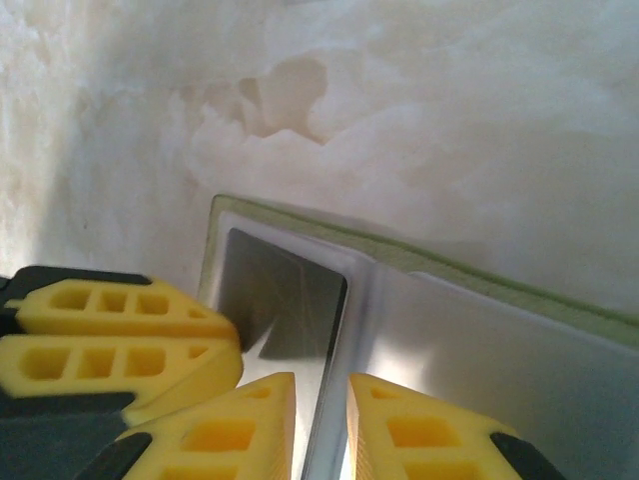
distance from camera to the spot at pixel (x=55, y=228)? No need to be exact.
25 cm or so.

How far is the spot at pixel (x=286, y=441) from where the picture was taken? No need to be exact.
Around 7 cm.

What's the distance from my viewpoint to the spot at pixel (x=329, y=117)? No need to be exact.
Close to 12 cm.

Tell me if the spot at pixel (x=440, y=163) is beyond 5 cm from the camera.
yes

